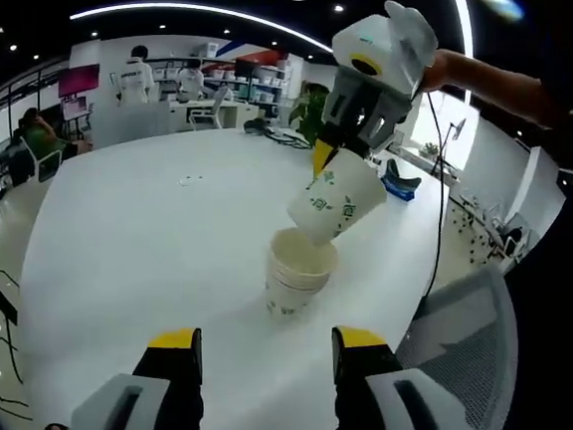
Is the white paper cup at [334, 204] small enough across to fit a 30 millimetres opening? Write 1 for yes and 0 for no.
0
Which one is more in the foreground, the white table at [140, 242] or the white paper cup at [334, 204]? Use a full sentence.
In the comparison between the white table at [140, 242] and the white paper cup at [334, 204], the closer to the camera is the white paper cup.
